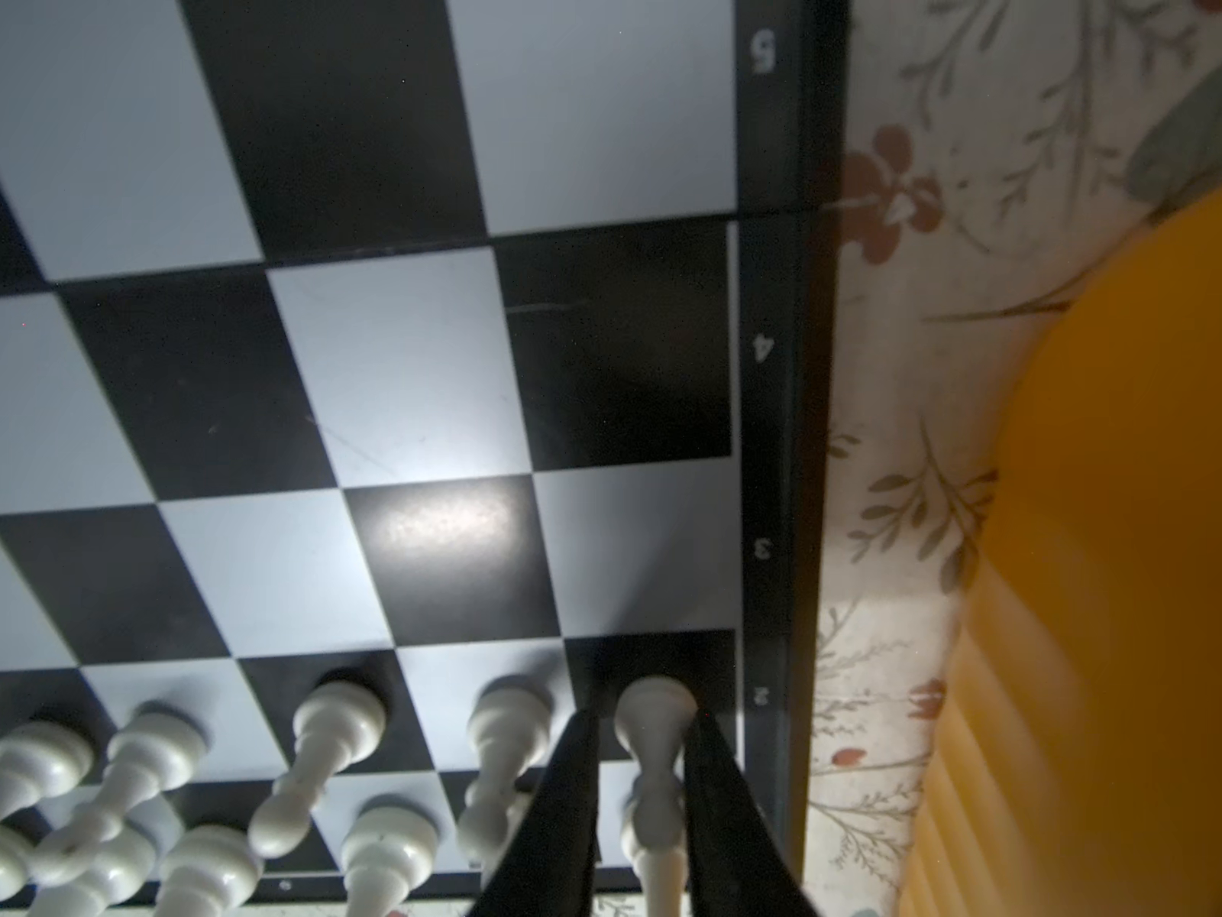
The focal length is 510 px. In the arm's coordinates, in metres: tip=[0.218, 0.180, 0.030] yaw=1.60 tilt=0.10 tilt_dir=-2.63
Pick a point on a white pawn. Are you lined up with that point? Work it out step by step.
White pawn: at (655, 792)
Where the gripper would land: (639, 739)
Offset right in the picture ≈ 0.004 m
Offset up in the picture ≈ 0.000 m
Picture right, in the arm's axes = (cos(yaw), sin(yaw)) = (cos(1.60), sin(1.60)) = (-0.029, 1.000)
Picture up, in the arm's axes = (-sin(yaw), cos(yaw)) = (-1.000, -0.029)
Move = offset right * picture right + offset up * picture up = 0.004 * (-0.029, 1.000) + 0.000 * (-1.000, -0.029) = (0.000, 0.004) m
Target = tip + move = (0.218, 0.180) + (0.000, 0.004) = (0.218, 0.184) m
Length of the move = sqrt(0.000^2 + 0.004^2) = 0.004 m
Lined up (within 0.02 m)? 0.004 < 0.02, so yes
